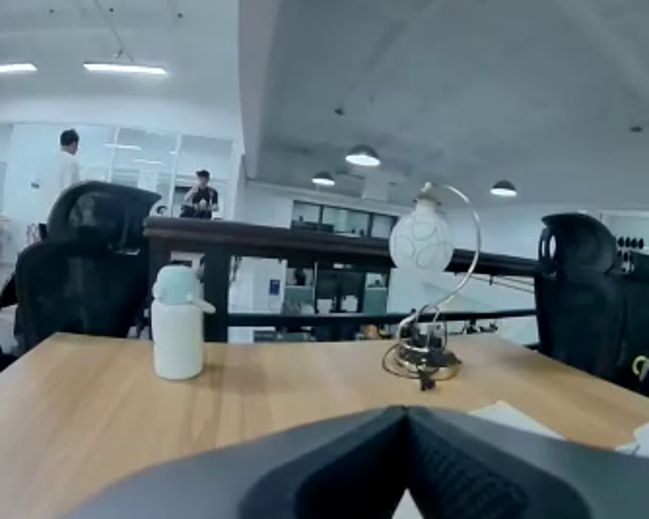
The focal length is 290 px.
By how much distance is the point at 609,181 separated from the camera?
137.42 inches

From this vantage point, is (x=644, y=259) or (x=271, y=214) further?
(x=271, y=214)

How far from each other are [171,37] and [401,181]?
531.2cm

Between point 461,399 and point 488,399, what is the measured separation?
5.5 cm

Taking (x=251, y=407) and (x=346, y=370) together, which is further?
(x=346, y=370)

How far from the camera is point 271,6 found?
4.351ft

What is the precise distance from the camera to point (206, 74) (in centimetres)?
392.8

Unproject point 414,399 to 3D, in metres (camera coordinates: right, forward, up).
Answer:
(0.145, 0.455, -0.243)

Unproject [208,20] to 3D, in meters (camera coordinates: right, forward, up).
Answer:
(-1.563, 3.040, 2.840)

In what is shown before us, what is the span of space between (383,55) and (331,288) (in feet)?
17.332

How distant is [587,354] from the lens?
549 millimetres

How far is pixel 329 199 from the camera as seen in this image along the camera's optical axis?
704.9cm

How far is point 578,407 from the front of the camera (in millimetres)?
372

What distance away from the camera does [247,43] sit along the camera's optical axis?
1693 millimetres

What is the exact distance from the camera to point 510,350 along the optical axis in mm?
676

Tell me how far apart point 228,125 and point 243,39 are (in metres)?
3.310

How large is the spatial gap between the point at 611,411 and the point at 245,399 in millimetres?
651

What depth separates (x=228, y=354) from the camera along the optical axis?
60.1 cm

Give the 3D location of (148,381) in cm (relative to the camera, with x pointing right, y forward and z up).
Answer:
(-29.8, 45.6, -19.6)

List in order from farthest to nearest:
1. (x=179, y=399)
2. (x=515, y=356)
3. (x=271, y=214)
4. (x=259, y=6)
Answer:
(x=271, y=214)
(x=259, y=6)
(x=515, y=356)
(x=179, y=399)

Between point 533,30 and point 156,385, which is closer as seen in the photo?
point 156,385

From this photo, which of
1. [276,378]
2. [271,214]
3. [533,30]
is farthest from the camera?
[271,214]

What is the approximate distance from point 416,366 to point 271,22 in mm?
1890
